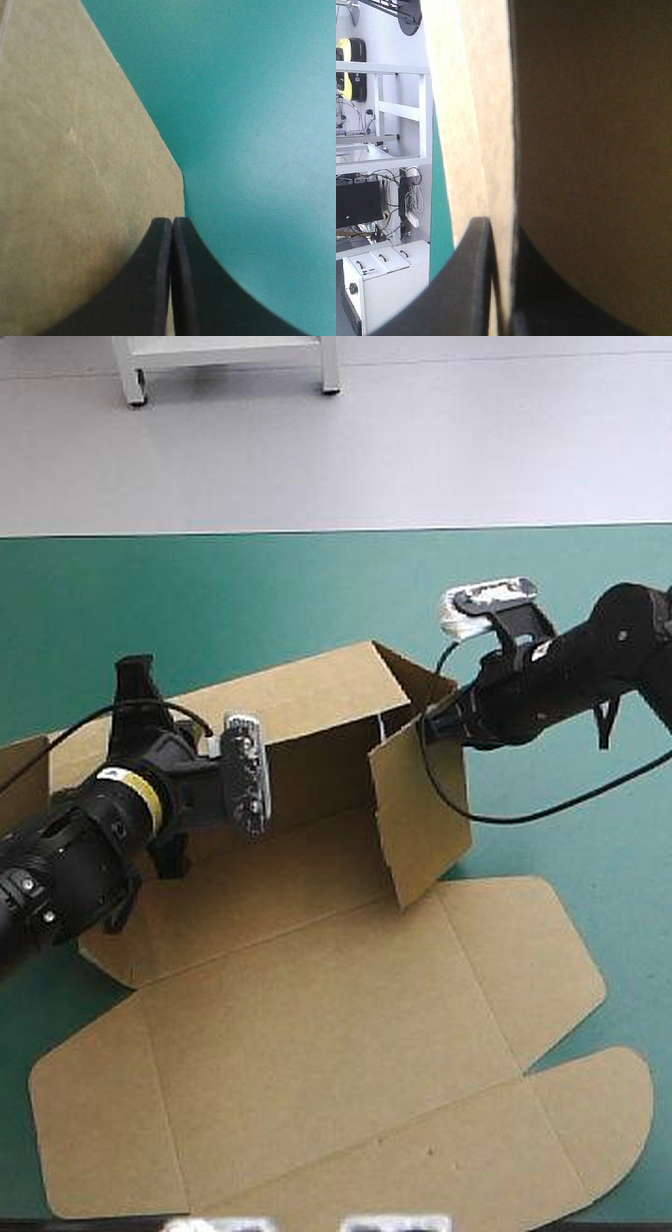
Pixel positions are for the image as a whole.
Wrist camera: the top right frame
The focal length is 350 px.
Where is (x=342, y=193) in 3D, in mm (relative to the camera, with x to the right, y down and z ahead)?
(-1120, 176, 2383)

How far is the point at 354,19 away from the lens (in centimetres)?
347.2

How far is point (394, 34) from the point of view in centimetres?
265.1

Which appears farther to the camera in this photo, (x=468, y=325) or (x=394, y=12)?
(x=394, y=12)

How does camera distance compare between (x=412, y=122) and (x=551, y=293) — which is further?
(x=412, y=122)

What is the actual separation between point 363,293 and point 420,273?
326 mm

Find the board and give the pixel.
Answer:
(607,140)

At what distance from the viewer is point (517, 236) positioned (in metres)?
0.100

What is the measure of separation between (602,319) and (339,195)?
8.492 ft

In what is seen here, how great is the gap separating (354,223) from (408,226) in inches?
15.20

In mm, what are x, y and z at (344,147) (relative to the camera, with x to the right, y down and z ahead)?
(-1327, -167, 2855)

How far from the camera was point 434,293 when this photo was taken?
75 millimetres

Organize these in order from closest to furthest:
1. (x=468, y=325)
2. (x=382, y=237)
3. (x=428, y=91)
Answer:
(x=468, y=325) → (x=428, y=91) → (x=382, y=237)

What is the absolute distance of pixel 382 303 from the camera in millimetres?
1897

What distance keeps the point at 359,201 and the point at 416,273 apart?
2.573 feet

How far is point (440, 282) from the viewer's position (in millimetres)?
79

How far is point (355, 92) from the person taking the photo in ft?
10.594

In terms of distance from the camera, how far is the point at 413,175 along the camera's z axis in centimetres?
245.7
